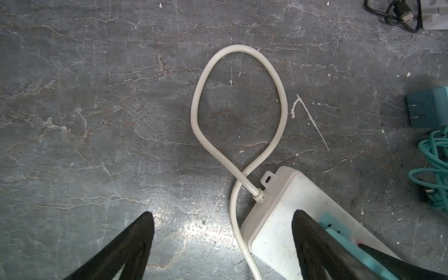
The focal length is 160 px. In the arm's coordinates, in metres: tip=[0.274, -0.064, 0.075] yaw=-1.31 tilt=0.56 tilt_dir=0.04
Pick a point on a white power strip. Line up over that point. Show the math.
White power strip: at (291, 193)
Spot straight below the gripper: (213, 191)
Error right in the picture ≈ 0.066 m
Error up in the picture ≈ 0.004 m
Picture right, in the arm's axes = (cos(yaw), sin(yaw)) = (cos(-1.31), sin(-1.31)) = (0.258, -0.966)
Picture up, in the arm's axes = (-sin(yaw), cos(yaw)) = (0.966, 0.258)
Move = error right · picture right + error up · picture up = 0.066 · (0.258, -0.966) + 0.004 · (0.966, 0.258) = (0.021, -0.063) m
Goal = tip + move = (0.274, -0.064) + (0.021, -0.063) = (0.295, -0.127) m
Distance to move = √(0.021² + (-0.063)²) = 0.066 m
Lined up already (within 0.02 m)? 0.066 ≥ 0.02, so no
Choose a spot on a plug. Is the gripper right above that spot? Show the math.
Plug: at (402, 10)
Spot straight below the gripper: (213, 191)
Error right in the picture ≈ 0.217 m
Error up in the picture ≈ 0.187 m
Picture right, in the arm's axes = (cos(yaw), sin(yaw)) = (cos(-1.31), sin(-1.31)) = (0.258, -0.966)
Picture up, in the arm's axes = (-sin(yaw), cos(yaw)) = (0.966, 0.258)
Move = error right · picture right + error up · picture up = 0.217 · (0.258, -0.966) + 0.187 · (0.966, 0.258) = (0.237, -0.161) m
Goal = tip + move = (0.274, -0.064) + (0.237, -0.161) = (0.511, -0.225) m
Distance to move = √(0.237² + (-0.161)²) = 0.287 m
Lined up (within 0.02 m)? 0.287 ≥ 0.02, so no
